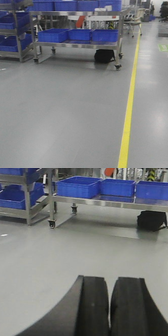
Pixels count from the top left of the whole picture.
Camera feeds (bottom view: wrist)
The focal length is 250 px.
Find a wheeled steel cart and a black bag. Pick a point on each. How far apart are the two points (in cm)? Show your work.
Wheeled steel cart: pixel (114, 203), depth ≈ 263.9 cm
Black bag: pixel (151, 220), depth ≈ 293.6 cm
Difference across the image ≈ 47.5 cm
Depth difference = 293.6 - 263.9 = 29.7 cm
Distance = sqrt(difference across the image^2 + depth difference^2) = sqrt(47.5^2 + 29.7^2) = 56.0 cm
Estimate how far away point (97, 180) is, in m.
3.15
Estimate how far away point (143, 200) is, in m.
2.82
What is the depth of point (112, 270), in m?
2.01
